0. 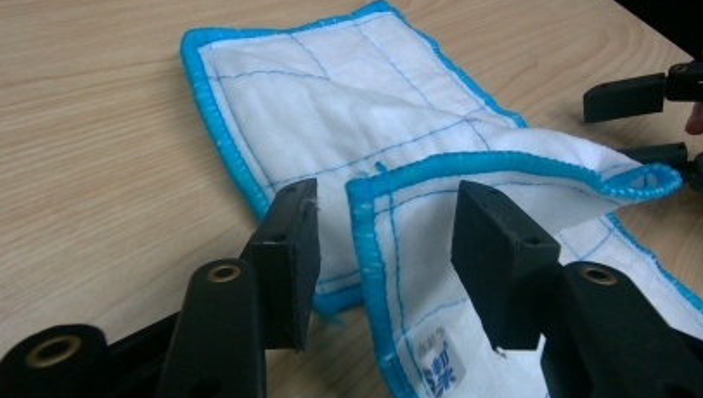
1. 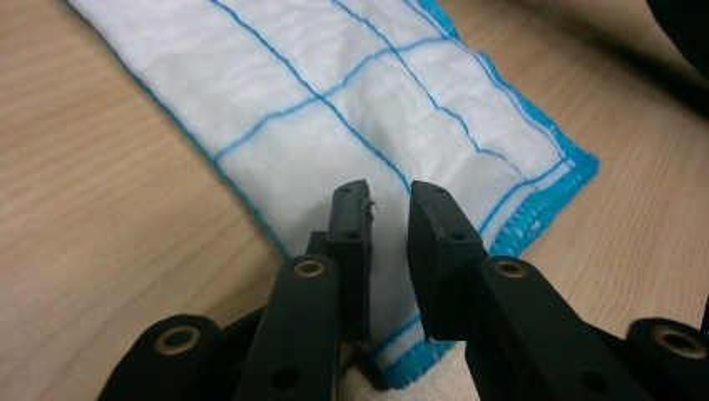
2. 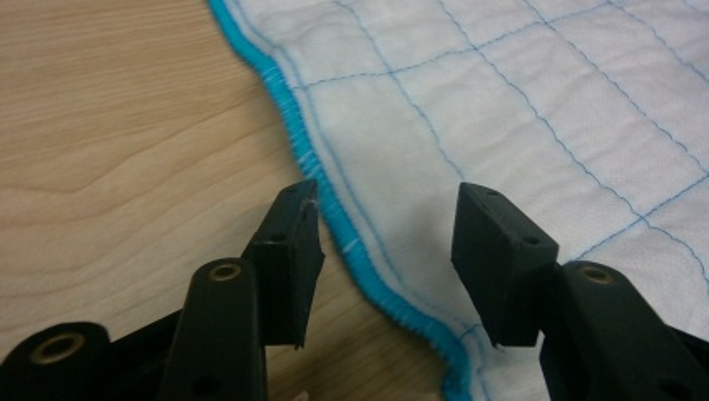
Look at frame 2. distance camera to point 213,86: 13.0 cm
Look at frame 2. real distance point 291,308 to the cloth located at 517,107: 12.1 cm
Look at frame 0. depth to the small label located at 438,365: 11.1 cm
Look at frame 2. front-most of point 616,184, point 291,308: Point 291,308
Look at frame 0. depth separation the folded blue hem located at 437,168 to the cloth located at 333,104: 4.9 cm
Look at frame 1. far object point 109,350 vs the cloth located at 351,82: The cloth located at 351,82
